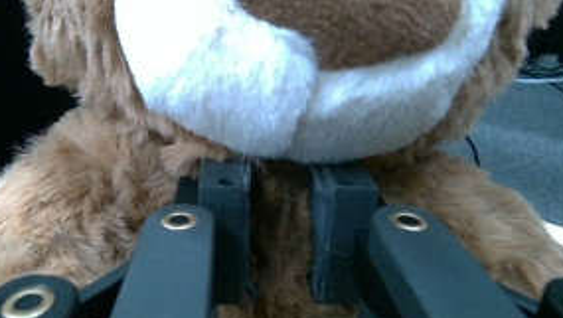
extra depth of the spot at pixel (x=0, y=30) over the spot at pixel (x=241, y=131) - 88.0 cm
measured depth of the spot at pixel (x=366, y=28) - 7.5 cm
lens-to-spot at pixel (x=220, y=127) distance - 8.3 cm
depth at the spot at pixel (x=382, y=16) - 7.4 cm
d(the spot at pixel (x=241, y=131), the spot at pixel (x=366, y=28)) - 2.9 cm
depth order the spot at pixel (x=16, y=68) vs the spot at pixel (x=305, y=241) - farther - The spot at pixel (x=16, y=68)
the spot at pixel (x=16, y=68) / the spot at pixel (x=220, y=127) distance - 117.6 cm
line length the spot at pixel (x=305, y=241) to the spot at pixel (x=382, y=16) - 4.7 cm
